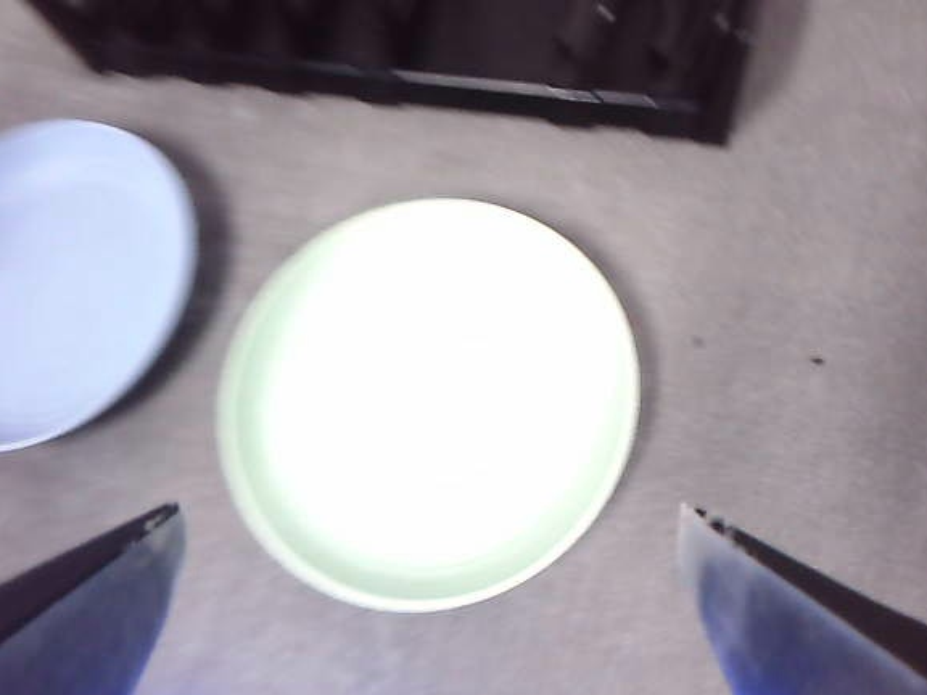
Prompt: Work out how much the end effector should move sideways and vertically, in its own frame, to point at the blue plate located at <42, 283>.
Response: Aligning the claw with the blue plate located at <42, 283> in the end effector's frame takes 23.7 cm to the left and 2.8 cm down.

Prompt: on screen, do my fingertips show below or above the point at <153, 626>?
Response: The fingertips appear above the point at <153, 626> in the photo.

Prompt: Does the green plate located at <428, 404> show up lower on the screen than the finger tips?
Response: No.

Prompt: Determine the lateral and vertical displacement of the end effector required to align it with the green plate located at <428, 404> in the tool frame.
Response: Go 1.0 cm to the left and 6.9 cm down.

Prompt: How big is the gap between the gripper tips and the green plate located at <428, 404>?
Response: Roughly 23.1 cm.

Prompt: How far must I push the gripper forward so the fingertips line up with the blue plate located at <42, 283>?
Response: Roughly 30.5 cm ahead of the tips.

